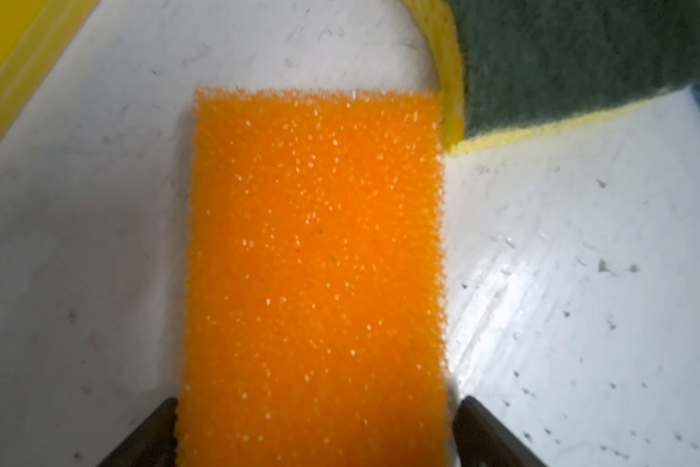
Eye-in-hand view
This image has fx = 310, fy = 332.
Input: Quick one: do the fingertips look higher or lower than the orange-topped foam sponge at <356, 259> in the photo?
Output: Lower
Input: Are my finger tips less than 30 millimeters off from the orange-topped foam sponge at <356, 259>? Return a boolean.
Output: False
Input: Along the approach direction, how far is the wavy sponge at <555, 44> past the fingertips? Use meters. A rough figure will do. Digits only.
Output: 0.03
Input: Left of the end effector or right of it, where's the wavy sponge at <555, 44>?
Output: right
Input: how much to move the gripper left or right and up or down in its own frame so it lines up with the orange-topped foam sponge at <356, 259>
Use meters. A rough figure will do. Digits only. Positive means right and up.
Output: 0.01, 0.05
